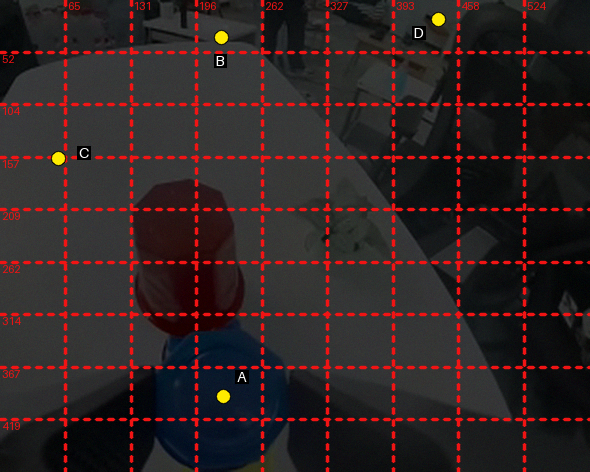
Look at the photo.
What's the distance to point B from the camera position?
54.5 inches
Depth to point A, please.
3.5 inches
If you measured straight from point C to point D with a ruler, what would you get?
265.4 inches
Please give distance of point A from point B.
70.4 inches
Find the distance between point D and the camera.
184.5 inches
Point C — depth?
12.4 inches
